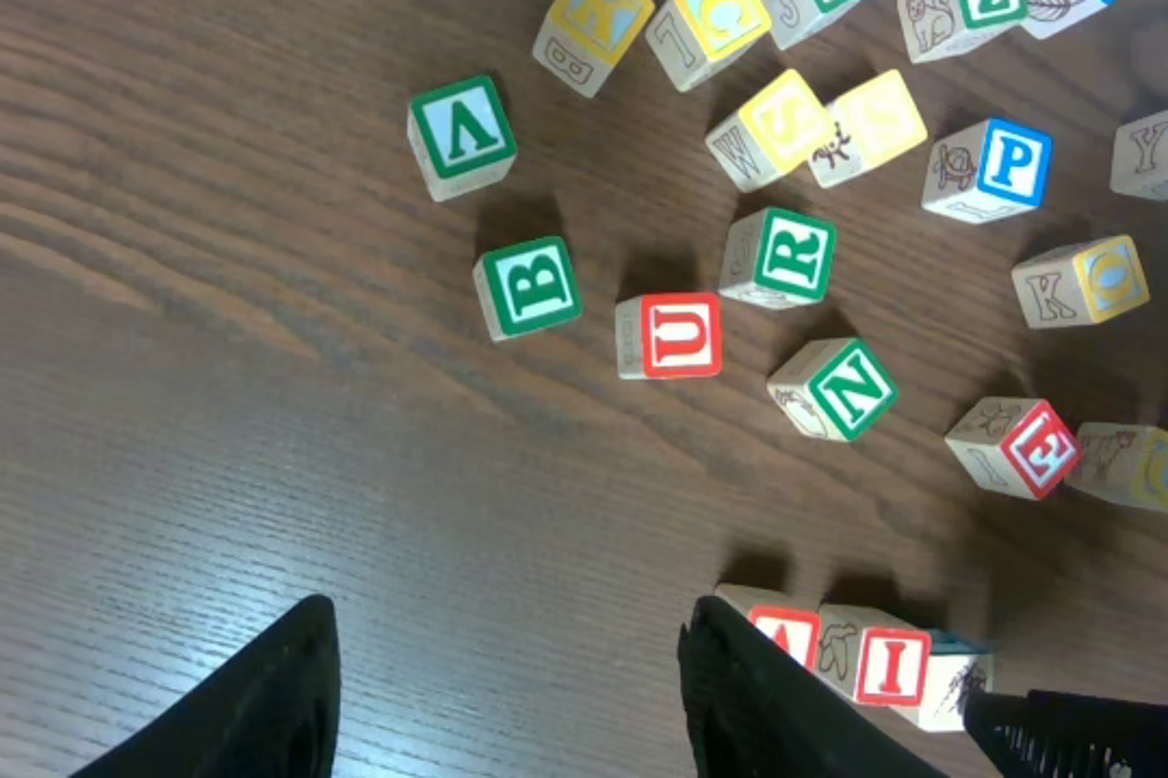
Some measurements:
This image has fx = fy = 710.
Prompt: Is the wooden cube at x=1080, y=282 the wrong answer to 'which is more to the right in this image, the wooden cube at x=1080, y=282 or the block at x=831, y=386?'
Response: no

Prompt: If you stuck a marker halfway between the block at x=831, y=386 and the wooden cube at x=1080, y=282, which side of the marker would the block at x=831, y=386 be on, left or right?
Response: left

